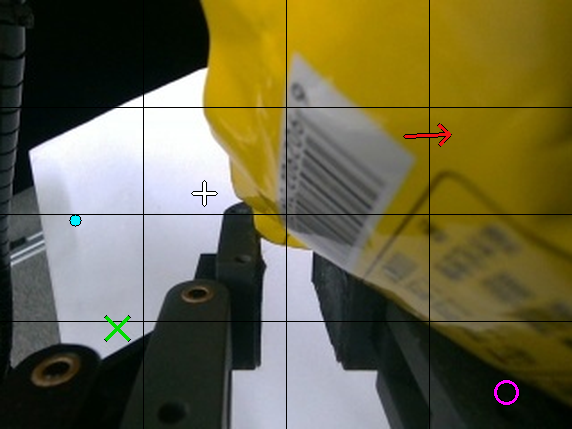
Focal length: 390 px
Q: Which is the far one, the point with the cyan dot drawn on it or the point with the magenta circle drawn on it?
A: The point with the cyan dot drawn on it.
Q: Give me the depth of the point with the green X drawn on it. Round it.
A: About 9 inches.
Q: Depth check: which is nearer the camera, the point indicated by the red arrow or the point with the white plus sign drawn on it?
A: The point indicated by the red arrow.
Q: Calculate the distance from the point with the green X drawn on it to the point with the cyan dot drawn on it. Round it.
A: About 4 inches.
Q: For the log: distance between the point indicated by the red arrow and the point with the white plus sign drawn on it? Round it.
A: About 10 inches.
